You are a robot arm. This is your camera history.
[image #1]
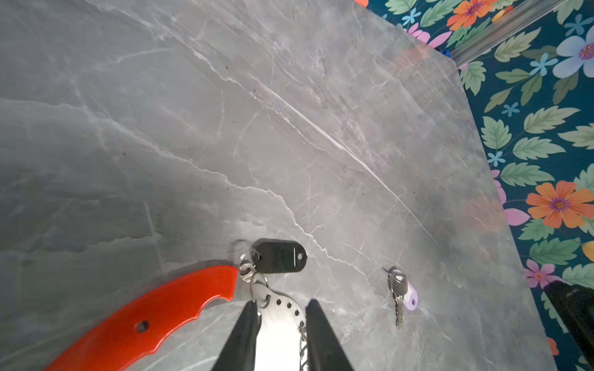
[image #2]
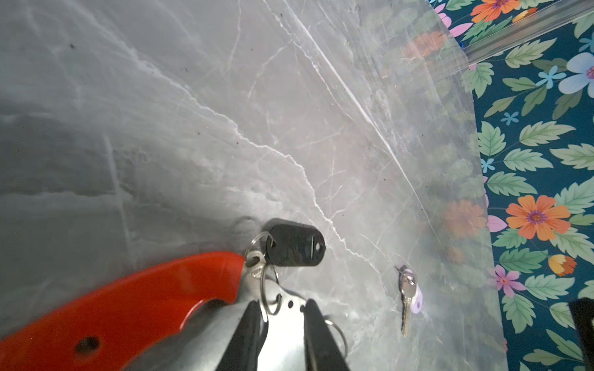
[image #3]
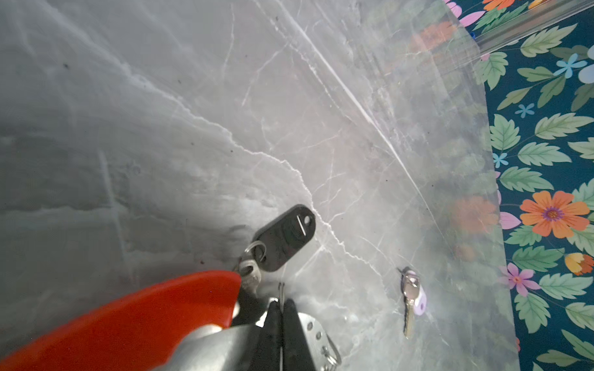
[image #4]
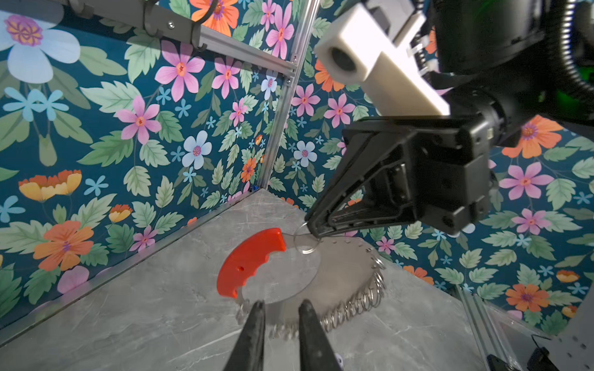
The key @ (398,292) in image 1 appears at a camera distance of 24 cm.
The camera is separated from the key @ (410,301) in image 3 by 21 cm.
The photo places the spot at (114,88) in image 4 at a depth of 30 cm.
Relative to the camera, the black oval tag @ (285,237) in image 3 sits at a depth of 13 cm.
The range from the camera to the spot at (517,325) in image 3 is 50 cm.
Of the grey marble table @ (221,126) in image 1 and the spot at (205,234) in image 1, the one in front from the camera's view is the spot at (205,234) in image 1.
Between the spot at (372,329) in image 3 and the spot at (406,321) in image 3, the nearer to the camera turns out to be the spot at (372,329) in image 3.
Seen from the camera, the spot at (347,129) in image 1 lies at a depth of 26 cm.
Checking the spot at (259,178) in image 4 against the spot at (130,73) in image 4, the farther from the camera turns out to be the spot at (259,178) in image 4.
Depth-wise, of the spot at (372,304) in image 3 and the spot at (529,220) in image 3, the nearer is the spot at (372,304) in image 3.
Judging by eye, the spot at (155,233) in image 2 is 9 cm from the camera.
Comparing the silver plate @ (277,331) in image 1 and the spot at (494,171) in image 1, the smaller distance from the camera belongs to the silver plate @ (277,331) in image 1.
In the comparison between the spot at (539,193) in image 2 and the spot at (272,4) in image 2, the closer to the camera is the spot at (272,4) in image 2.
